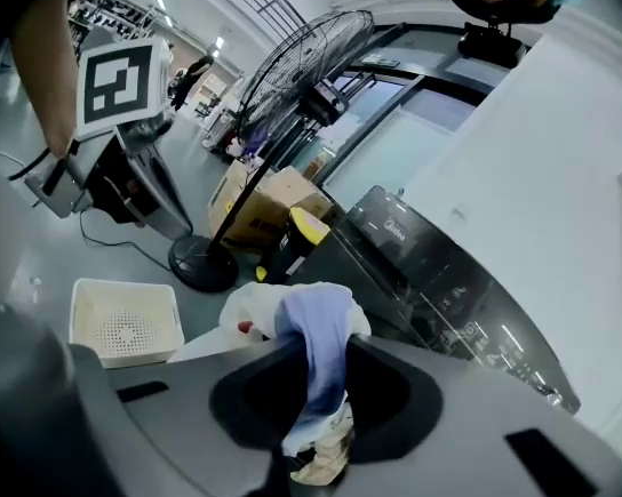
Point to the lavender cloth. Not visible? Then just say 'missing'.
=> (318, 353)
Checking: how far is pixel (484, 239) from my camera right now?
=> 64.9 cm
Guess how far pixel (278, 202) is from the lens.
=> 116.9 cm
